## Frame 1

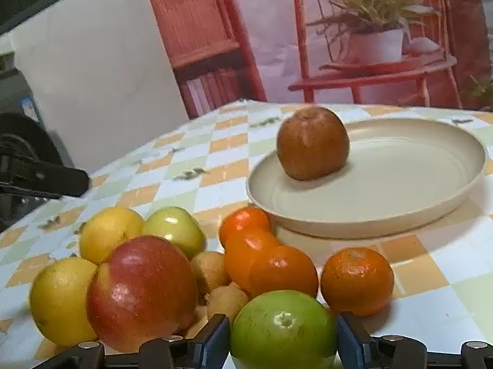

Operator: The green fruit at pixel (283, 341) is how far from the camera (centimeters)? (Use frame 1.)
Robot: 12.6
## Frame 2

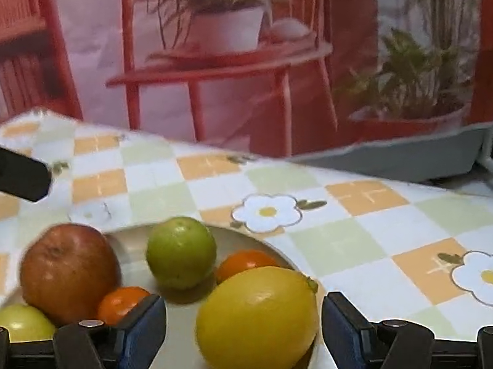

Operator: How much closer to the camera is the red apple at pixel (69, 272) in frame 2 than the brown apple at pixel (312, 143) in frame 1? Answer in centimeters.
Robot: 6.6
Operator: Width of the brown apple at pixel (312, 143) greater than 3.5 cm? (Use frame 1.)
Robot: Yes
